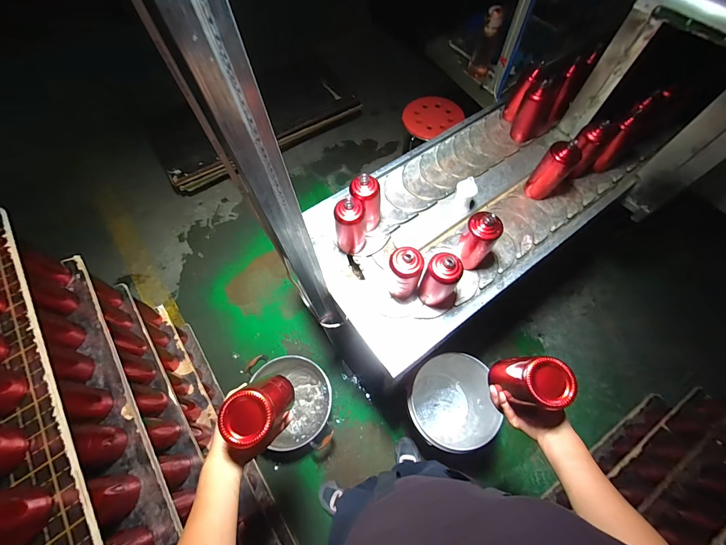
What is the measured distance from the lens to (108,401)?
72.5 centimetres

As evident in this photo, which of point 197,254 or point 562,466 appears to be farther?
point 197,254

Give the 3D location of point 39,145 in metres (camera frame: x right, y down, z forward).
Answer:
(-1.585, -0.620, 1.546)

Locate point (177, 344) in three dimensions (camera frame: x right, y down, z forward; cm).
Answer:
(-70.0, 27.3, 119.1)

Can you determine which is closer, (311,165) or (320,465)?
(320,465)

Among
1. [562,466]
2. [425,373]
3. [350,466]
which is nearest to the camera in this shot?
[562,466]

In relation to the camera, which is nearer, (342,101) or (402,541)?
(402,541)

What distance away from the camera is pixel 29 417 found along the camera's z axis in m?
0.52

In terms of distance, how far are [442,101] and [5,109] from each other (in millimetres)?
2029

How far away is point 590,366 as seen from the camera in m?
1.45

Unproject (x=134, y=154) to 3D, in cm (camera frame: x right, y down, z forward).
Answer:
(-140.3, -72.2, 193.6)

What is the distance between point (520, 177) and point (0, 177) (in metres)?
2.18

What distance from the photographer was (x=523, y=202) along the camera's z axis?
3.334 ft

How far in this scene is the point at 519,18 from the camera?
109.5cm

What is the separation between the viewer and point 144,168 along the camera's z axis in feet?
6.50

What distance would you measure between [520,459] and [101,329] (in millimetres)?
1488

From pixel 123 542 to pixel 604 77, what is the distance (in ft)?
5.53

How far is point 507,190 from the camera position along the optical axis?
1.04m

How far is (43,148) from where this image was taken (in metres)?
1.56

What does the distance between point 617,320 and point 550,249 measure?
32.68 inches

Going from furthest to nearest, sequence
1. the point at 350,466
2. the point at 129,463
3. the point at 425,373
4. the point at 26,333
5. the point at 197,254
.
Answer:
1. the point at 197,254
2. the point at 425,373
3. the point at 350,466
4. the point at 129,463
5. the point at 26,333

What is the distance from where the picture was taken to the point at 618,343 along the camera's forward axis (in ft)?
4.69

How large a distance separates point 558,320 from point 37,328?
1.83 m
